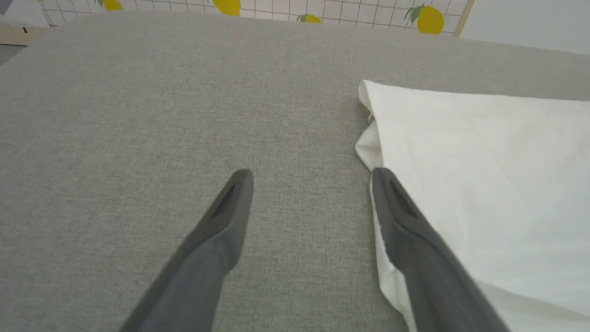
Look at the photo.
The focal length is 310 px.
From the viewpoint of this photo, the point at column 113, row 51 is 32 cm away.
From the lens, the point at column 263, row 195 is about 20 cm away.
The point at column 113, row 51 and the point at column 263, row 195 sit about 26 cm from each other.
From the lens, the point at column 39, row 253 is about 16 cm away.
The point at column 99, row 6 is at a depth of 88 cm.
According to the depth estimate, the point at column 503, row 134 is 22 cm from the camera.
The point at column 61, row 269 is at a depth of 16 cm.
